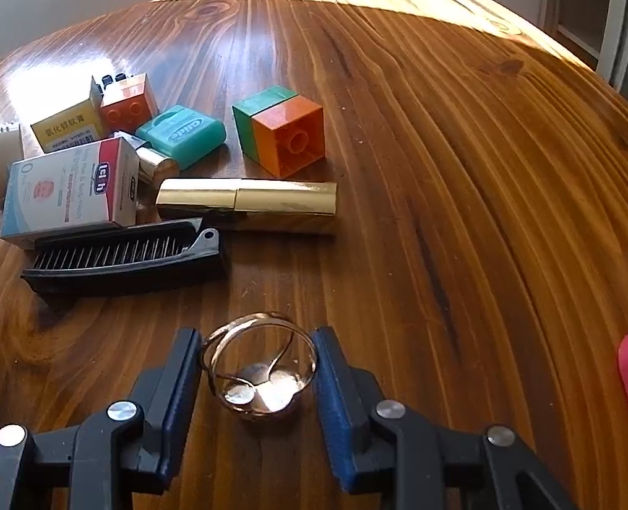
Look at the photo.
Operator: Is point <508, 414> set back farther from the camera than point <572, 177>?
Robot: no
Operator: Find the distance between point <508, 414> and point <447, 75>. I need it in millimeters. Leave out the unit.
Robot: 252
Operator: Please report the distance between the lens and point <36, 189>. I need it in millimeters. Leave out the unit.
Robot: 153
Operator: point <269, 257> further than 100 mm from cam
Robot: yes
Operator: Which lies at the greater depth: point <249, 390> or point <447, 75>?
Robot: point <447, 75>
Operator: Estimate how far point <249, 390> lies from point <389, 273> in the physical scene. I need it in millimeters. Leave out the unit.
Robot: 75
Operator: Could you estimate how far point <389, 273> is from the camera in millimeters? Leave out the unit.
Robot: 155
